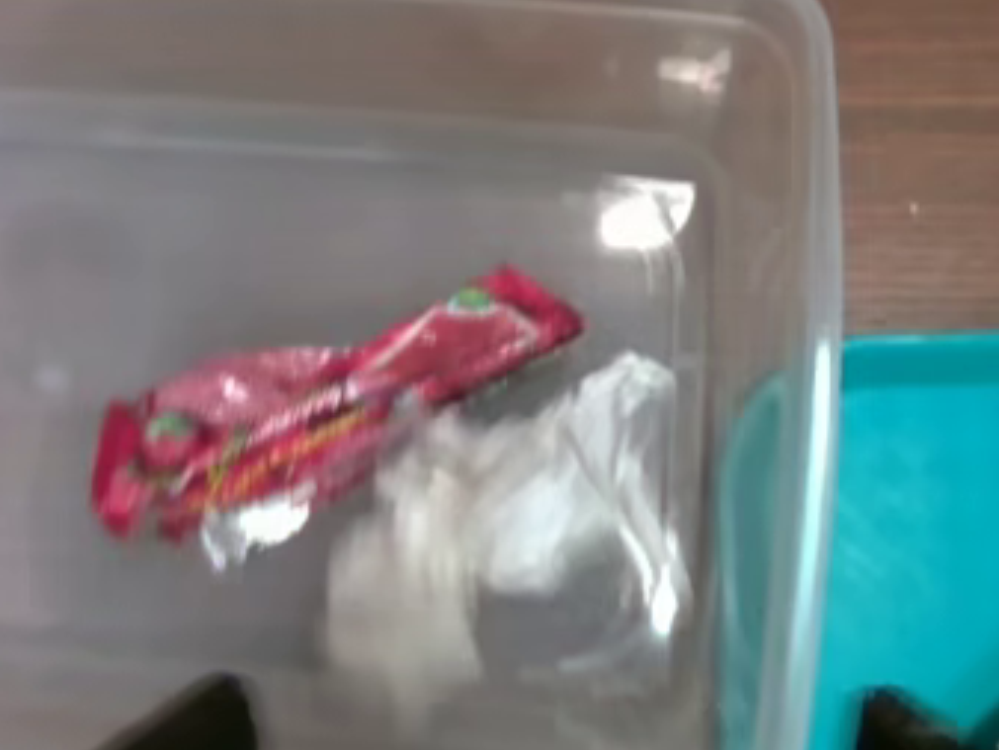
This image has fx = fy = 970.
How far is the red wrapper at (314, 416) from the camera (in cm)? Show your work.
Actual size ≈ 13.7 cm
Opposite edges: (92, 488), (580, 331)
Apparent size = √((580 − 92)² + (488 − 331)²) = 513 px
Depth = focal length × actual size / apparent size = 970 × 13.7 / 513 = 25.9 cm
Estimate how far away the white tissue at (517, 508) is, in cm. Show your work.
Actual size ≈ 11.6 cm
Opposite edges: (326, 638), (657, 414)
Apparent size = √((657 − 326)² + (638 − 414)²) = 400 px
Depth = focal length × actual size / apparent size = 970 × 11.6 / 400 = 28.1 cm
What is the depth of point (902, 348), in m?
0.286
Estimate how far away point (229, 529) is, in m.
0.290
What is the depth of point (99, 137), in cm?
31.7
